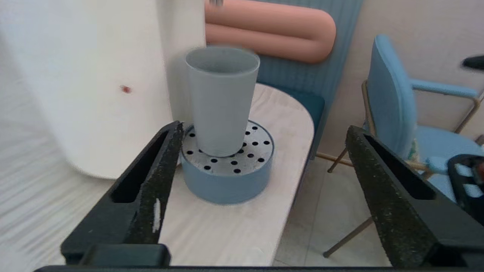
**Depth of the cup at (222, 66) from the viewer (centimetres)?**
29.9 centimetres

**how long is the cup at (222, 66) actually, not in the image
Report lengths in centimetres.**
13.1 centimetres

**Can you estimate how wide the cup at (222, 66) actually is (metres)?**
0.066 metres

